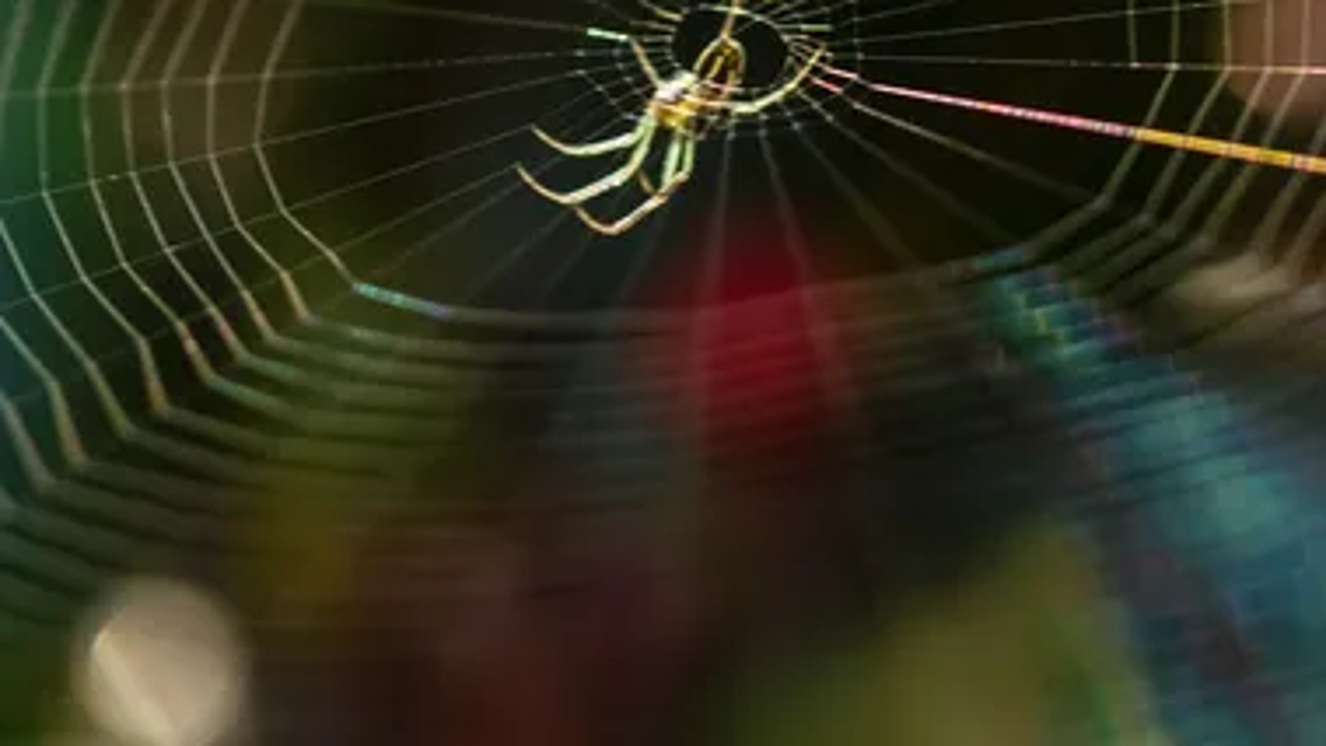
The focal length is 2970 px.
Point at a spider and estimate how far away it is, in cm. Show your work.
Pixel: (673, 120)
Opposite edges: (572, 208), (823, 47)
Size in pixels = √((823 - 572)² + (208 - 47)²) = 298 px
Physical size ≈ 1.8 cm
Depth = focal length · physical size / size in pixels = 2970 · 1.8 / 298 = 17.9 cm
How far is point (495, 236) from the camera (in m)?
0.153
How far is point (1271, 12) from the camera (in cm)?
15.5
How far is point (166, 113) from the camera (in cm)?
15.2
